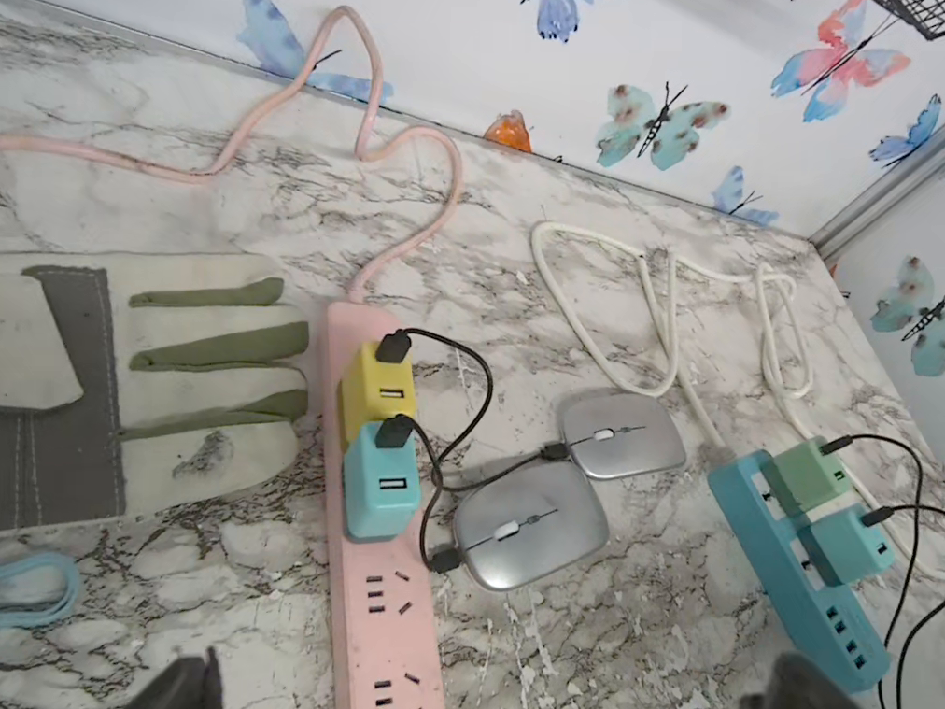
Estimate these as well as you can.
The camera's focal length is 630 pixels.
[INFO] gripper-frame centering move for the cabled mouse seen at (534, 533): Right 0.03m, then down 0.18m.
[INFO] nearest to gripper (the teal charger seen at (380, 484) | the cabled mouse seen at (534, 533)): The teal charger.
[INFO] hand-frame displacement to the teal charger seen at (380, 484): Left 0.04m, then down 0.10m, then forward 0.15m.
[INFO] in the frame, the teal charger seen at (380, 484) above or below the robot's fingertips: Above.
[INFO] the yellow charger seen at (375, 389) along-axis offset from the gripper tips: 0.19m.
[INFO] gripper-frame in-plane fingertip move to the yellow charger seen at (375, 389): Left 0.05m, then down 0.07m.
